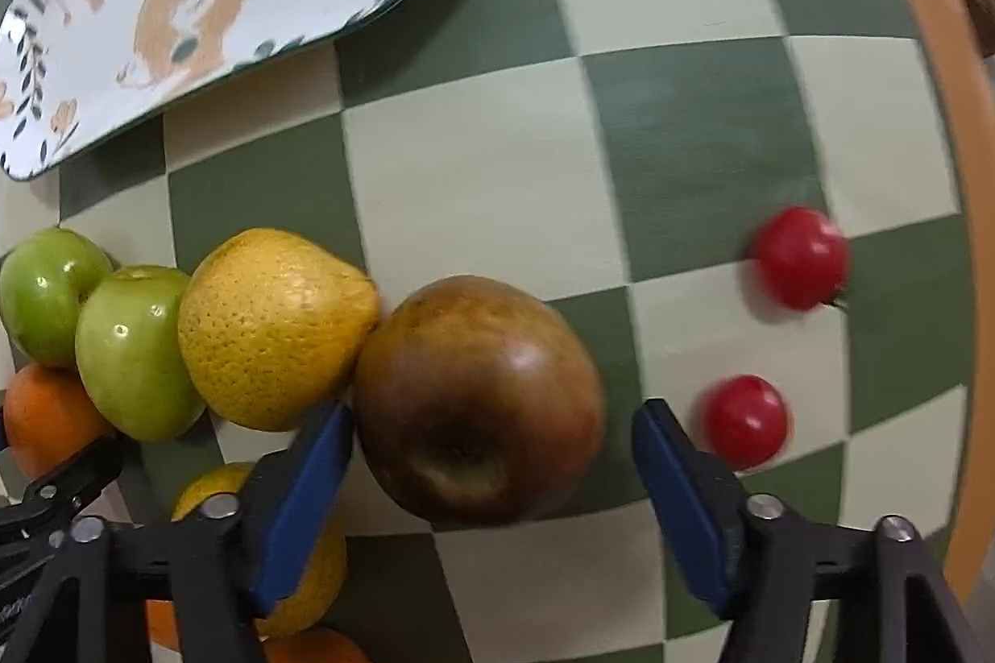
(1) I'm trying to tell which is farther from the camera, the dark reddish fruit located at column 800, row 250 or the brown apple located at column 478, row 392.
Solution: dark reddish fruit
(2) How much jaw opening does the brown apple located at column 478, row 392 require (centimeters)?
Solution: 5.8
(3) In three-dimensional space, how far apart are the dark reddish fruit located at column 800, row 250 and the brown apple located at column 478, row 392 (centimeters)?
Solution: 10.5
